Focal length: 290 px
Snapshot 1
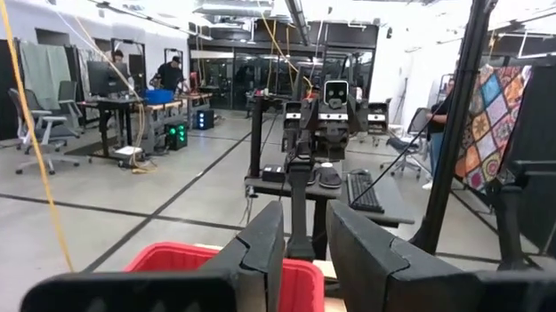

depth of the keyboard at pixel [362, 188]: 1.60 metres
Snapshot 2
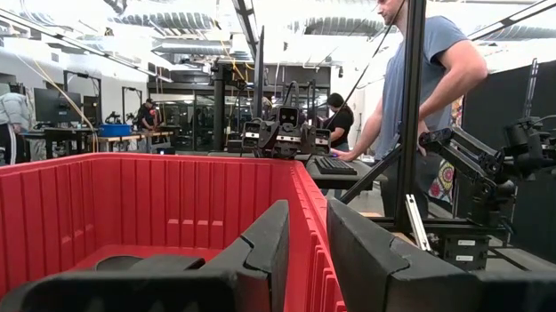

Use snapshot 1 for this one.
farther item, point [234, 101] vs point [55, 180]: point [234, 101]
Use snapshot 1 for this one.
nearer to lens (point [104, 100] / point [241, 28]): point [104, 100]
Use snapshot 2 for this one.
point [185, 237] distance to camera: 0.64 metres
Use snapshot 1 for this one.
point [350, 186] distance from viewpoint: 1.63 metres
